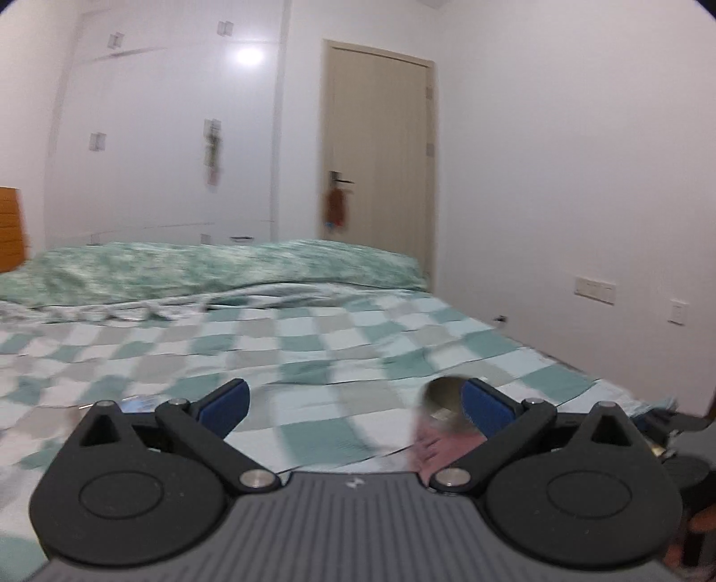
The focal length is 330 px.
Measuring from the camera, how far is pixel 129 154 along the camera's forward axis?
1.698 meters

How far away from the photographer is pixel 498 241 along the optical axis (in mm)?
1951

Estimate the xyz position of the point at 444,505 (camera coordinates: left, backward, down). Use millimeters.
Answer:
(-16, -53, 39)

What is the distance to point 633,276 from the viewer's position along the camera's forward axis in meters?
1.100

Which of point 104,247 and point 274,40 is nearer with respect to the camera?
point 104,247

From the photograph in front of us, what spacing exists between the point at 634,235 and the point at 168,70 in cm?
287.3

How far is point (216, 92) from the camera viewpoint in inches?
70.63

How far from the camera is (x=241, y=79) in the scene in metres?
1.822

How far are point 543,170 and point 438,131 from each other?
43.45 inches

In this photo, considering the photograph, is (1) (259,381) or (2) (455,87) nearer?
(1) (259,381)

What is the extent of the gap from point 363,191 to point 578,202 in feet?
4.732

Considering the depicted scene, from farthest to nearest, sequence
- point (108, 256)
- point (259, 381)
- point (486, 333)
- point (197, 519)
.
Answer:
point (108, 256) > point (486, 333) > point (259, 381) > point (197, 519)

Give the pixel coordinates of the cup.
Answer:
(441, 419)

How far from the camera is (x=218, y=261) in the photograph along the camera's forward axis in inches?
40.87

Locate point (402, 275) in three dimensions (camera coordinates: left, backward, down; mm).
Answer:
(-161, -1231, -86)

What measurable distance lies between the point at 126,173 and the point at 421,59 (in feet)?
7.760

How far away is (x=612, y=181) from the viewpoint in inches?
44.69

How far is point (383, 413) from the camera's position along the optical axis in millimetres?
470
